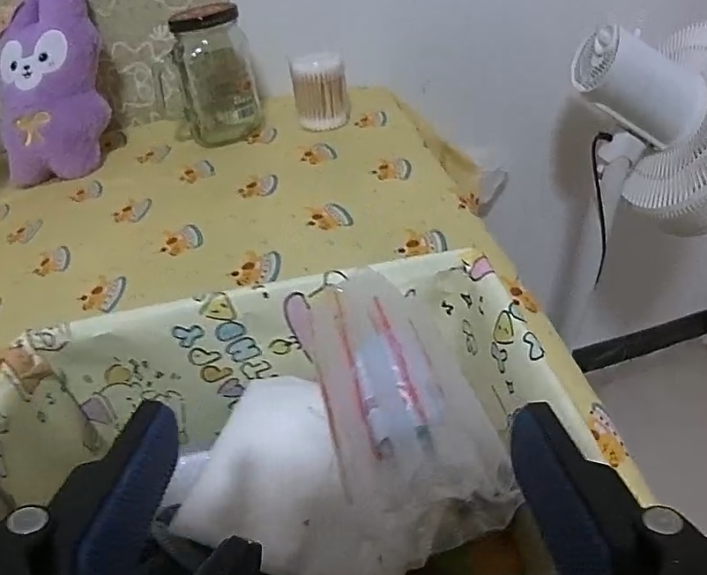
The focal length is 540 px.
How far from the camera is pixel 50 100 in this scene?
0.479 metres

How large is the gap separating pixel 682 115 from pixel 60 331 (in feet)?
2.100

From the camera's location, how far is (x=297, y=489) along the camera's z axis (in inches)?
6.50

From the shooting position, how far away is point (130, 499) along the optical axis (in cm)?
8.8

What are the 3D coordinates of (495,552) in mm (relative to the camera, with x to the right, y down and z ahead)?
(53, 98, 179)

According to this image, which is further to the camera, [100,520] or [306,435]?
[306,435]

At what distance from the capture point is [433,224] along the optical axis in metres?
0.401

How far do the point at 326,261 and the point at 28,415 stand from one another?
0.767ft

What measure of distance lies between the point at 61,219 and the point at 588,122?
2.352 ft

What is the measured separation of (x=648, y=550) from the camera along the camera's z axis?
0.068 metres

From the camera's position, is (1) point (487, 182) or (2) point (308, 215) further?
(1) point (487, 182)

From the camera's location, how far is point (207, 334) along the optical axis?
20.4 cm

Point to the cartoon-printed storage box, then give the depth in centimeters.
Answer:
(259, 343), 21.2 centimeters

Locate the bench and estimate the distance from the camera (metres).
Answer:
(189, 229), 0.424 metres

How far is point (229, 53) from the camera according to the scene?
48.9 centimetres

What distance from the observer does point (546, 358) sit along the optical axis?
166 mm

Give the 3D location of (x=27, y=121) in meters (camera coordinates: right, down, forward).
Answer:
(-0.344, -0.173, 0.480)

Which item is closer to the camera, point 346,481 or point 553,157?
point 346,481

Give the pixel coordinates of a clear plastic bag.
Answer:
[390, 380]

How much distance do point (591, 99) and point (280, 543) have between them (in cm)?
58.0
